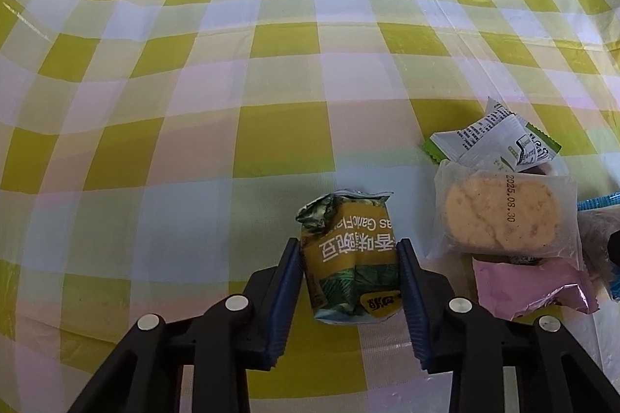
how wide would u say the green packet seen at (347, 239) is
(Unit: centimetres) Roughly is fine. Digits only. 3
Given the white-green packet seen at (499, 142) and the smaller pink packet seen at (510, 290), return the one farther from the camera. white-green packet
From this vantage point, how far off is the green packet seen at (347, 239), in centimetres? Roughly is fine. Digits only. 10
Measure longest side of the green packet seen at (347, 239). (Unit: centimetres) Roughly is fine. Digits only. 5
